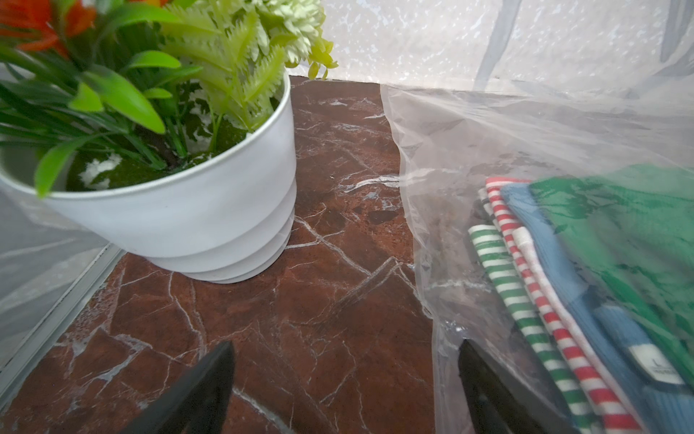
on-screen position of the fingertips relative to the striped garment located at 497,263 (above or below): below
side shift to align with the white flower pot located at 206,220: 64 mm to the left
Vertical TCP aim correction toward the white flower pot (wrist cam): up
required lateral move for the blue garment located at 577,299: right
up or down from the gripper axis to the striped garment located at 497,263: down
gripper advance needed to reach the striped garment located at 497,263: 85 mm
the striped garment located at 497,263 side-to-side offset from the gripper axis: 114 mm to the right
